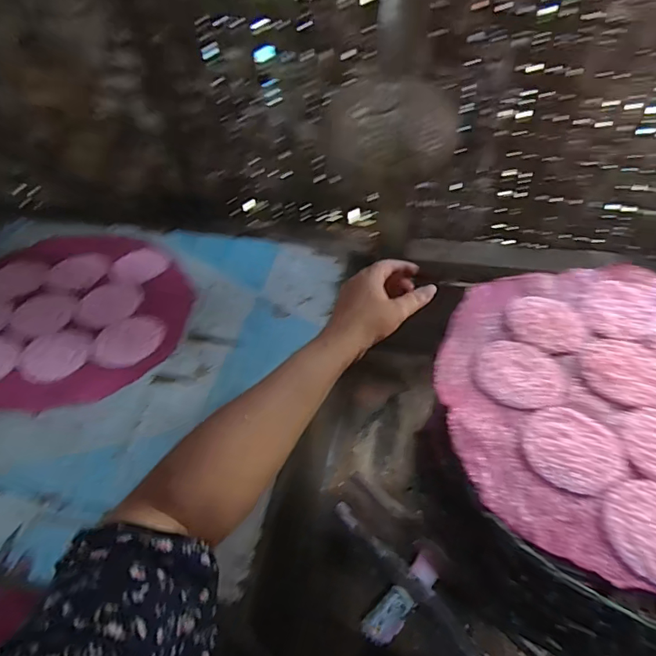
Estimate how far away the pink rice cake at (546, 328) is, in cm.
48.0
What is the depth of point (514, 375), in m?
0.430
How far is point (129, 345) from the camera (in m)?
0.584
